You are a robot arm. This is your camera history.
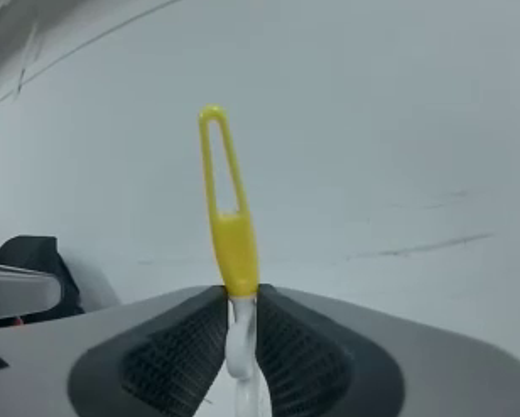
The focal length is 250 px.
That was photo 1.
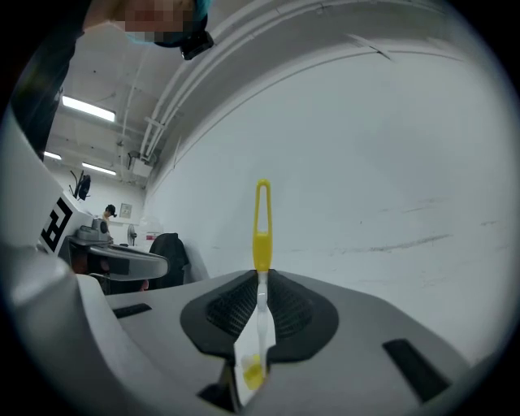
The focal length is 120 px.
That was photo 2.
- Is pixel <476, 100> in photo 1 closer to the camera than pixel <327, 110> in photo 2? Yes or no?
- no
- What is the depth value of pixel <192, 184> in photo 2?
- 41.8 inches
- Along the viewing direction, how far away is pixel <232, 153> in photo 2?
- 30.5 inches
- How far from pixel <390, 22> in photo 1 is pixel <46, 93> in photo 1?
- 70.1 inches
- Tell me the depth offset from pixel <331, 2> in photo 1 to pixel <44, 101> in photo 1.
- 15.5 inches
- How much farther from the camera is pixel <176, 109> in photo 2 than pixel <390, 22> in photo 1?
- 23.2 inches
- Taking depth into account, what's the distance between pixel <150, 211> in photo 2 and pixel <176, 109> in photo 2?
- 93.3 inches
